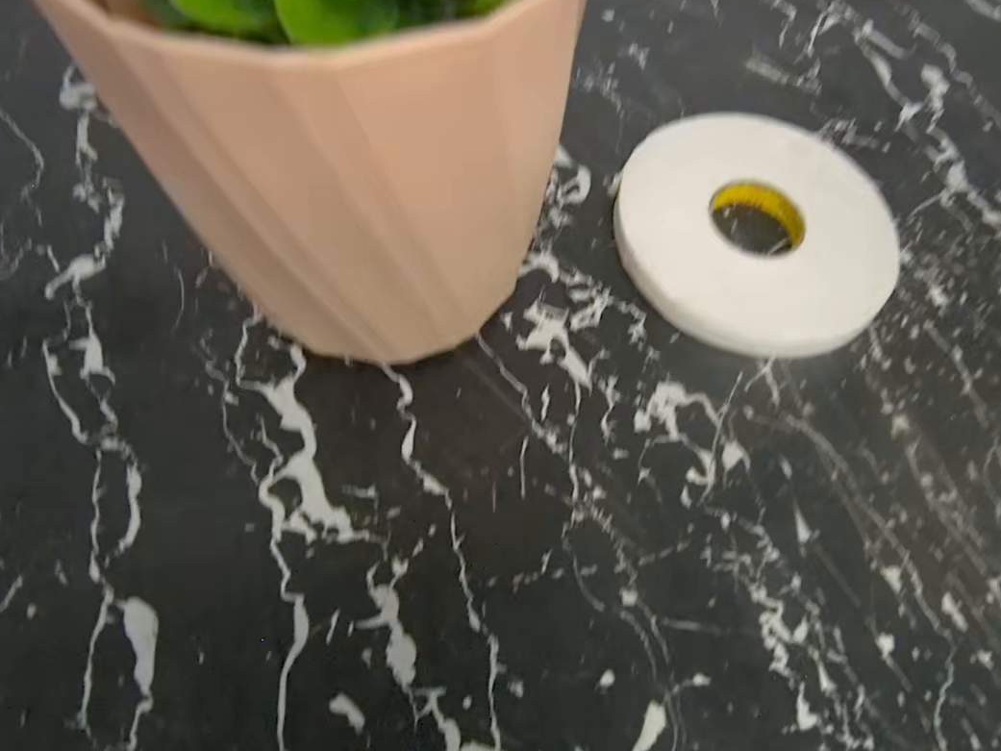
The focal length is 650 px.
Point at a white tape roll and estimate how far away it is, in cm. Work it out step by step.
Position in the image: (761, 305)
Endpoints: (617, 204), (897, 268)
Span in pixels = √((897 − 617)² + (268 − 204)²) = 287 px
Real span ≈ 11.7 cm
Depth = focal length × real span / span in pixels = 650 × 11.7 / 287 = 26.5 cm
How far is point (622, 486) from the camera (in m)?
0.221
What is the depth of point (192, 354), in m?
0.231
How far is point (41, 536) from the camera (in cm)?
19.7
